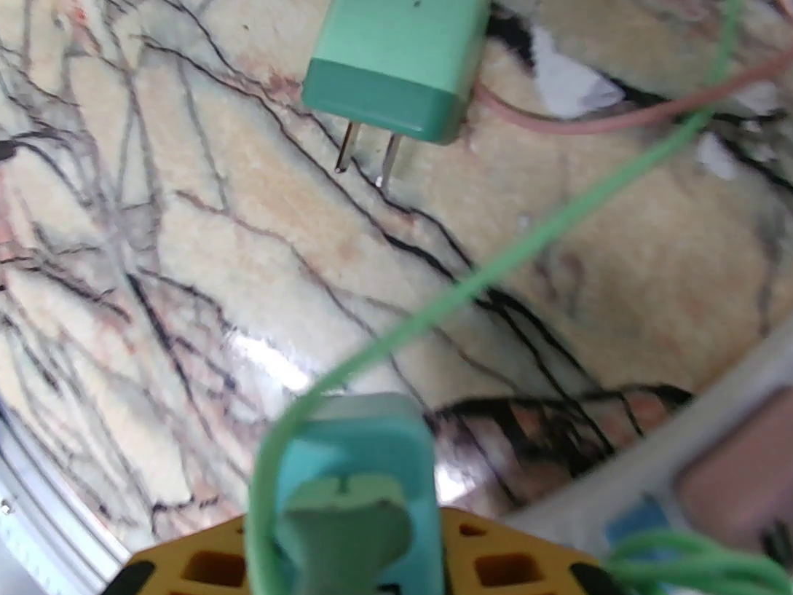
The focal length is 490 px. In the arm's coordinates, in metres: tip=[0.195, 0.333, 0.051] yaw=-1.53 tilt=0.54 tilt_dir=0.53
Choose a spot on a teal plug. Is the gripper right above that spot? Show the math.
Teal plug: at (353, 469)
Spot straight below the gripper: (421, 412)
Offset right in the image ~ 0.003 m
Offset up in the image ~ 0.017 m (as if seen from straight overhead; perspective puts the point's pixel below the landing spot)
Image right, in the arm's axes = (cos(yaw), sin(yaw)) = (cos(-1.53), sin(-1.53)) = (0.041, -0.999)
Image up, in the arm's axes = (-sin(yaw), cos(yaw)) = (0.999, 0.041)
Move = offset right * image right + offset up * image up = 0.003 * (0.041, -0.999) + 0.017 * (0.999, 0.041) = (0.017, -0.002) m
Target = tip + move = (0.195, 0.333) + (0.017, -0.002) = (0.212, 0.331) m
Distance to move = sqrt(0.017**2 + (-0.002)**2) = 0.017 m
Lined up (within 0.02 m)? 0.017 < 0.02, so yes
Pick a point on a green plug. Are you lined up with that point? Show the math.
Green plug: at (397, 53)
Spot straight below the gripper: (421, 412)
Offset right in the image ~ 0.000 m
Offset up in the image ~ 0.096 m
Image right, in the arm's axes = (cos(yaw), sin(yaw)) = (cos(-1.53), sin(-1.53)) = (0.041, -0.999)
Image up, in the arm's axes = (-sin(yaw), cos(yaw)) = (0.999, 0.041)
Move = offset right * image right + offset up * image up = 0.000 * (0.041, -0.999) + 0.096 * (0.999, 0.041) = (0.096, 0.004) m
Target = tip + move = (0.195, 0.333) + (0.096, 0.004) = (0.291, 0.337) m
Distance to move = sqrt(0.096**2 + 0.004**2) = 0.096 m
Lined up (within 0.02 m)? 0.096 >= 0.02, so no
